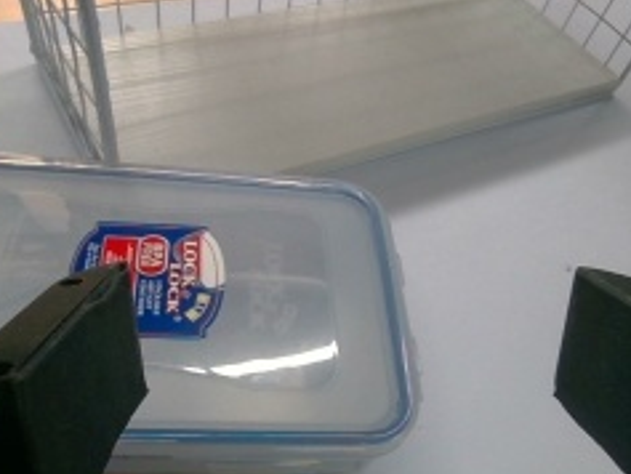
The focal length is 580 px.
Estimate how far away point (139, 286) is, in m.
0.207
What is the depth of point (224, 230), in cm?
22.9
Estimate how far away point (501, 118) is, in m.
0.403
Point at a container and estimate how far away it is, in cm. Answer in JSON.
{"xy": [222, 81], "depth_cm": 36.9}
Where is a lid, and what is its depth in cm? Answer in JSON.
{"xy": [262, 254], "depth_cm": 22.5}
